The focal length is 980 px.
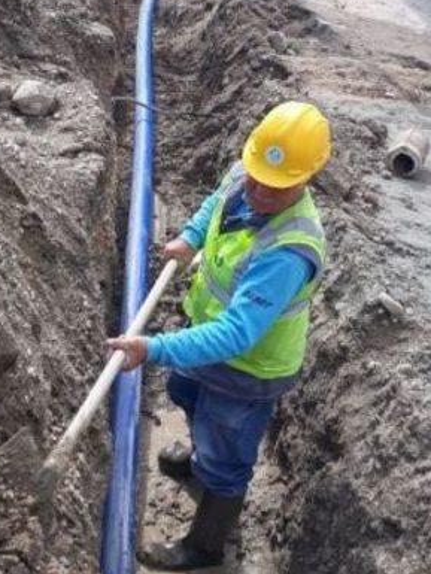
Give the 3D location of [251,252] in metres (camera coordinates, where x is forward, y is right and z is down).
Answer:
(3.59, 0.13, -0.13)

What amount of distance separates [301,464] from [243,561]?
0.49 meters

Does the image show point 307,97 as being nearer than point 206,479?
No

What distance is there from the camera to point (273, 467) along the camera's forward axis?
4.78 m

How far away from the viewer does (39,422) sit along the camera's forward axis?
353 cm

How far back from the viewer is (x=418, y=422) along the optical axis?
3761mm

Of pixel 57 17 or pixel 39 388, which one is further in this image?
pixel 57 17

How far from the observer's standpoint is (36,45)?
20.6 feet

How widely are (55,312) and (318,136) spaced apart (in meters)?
1.43

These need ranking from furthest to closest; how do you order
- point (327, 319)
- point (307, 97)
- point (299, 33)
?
point (299, 33)
point (307, 97)
point (327, 319)

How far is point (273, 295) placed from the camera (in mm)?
3455

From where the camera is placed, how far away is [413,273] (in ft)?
15.4

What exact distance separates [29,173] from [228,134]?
7.10ft

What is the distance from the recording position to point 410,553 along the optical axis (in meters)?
3.55

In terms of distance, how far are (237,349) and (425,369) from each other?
0.94m

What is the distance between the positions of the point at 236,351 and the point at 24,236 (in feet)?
4.22

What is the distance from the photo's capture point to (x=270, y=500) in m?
4.63

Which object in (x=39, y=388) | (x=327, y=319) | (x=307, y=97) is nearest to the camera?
(x=39, y=388)

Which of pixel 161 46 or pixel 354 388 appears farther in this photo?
pixel 161 46

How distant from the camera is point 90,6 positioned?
729 centimetres

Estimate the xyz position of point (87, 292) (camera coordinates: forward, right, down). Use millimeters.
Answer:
(4630, -603, 24)

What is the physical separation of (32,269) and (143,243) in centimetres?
91

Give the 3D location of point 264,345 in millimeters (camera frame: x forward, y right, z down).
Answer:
(3787, 188, 217)
